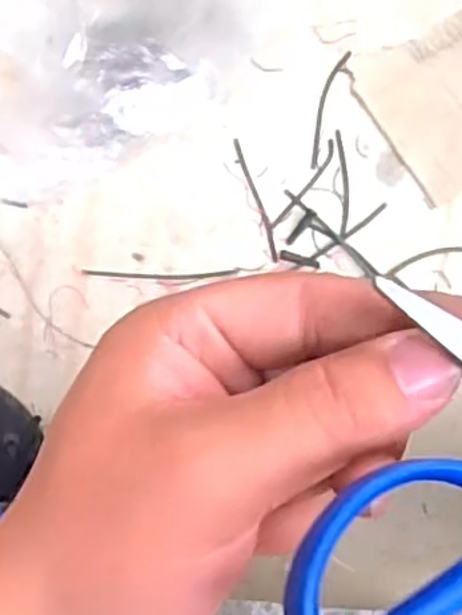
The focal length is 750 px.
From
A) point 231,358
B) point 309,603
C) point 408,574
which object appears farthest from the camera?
point 408,574

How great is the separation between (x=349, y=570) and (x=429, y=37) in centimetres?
52.2

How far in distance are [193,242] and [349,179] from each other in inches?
6.28

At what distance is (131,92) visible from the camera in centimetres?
71.6

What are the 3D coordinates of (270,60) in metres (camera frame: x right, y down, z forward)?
(0.036, -0.230, 0.745)

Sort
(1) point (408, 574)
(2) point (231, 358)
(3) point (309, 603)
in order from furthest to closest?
(1) point (408, 574) → (2) point (231, 358) → (3) point (309, 603)

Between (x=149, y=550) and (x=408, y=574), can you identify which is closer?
(x=149, y=550)

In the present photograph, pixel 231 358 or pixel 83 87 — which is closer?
pixel 231 358

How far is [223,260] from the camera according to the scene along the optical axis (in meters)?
0.730

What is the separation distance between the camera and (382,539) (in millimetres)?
755

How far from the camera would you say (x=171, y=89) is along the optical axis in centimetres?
72.8

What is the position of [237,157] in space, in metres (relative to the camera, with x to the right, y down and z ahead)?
(0.005, -0.141, 0.741)

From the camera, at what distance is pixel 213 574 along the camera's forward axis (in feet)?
0.488

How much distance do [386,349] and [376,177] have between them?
606 mm

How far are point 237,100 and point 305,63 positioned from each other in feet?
0.239

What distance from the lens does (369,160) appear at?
0.744 metres

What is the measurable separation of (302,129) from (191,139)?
0.350ft

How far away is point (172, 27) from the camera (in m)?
0.651

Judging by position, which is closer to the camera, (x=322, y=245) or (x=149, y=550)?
(x=149, y=550)

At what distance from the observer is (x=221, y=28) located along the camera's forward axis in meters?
0.727

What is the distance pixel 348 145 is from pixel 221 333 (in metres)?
0.605

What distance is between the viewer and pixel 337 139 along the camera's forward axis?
74.6cm

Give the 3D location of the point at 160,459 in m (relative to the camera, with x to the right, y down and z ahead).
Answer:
(-0.014, 0.030, 0.144)
